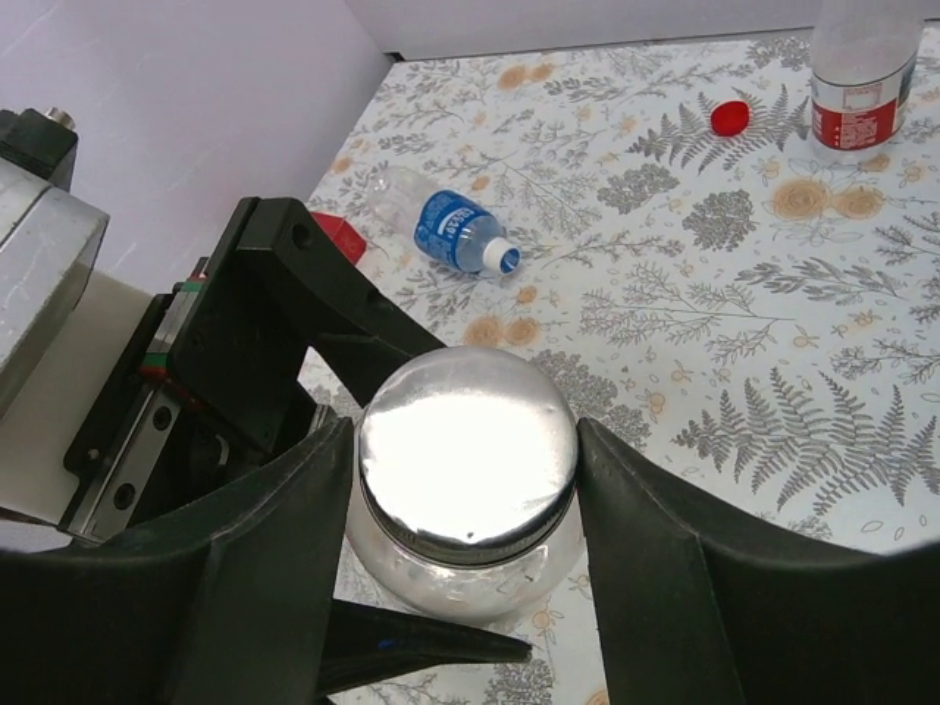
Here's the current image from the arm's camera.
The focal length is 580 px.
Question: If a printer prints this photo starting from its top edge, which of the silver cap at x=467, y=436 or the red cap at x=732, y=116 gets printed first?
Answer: the red cap

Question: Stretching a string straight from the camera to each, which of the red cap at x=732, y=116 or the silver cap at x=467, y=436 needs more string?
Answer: the red cap

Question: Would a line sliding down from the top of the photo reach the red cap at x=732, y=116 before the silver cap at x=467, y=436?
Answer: yes

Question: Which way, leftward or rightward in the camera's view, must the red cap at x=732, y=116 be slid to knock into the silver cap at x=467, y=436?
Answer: leftward

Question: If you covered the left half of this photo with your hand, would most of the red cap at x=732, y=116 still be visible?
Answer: yes

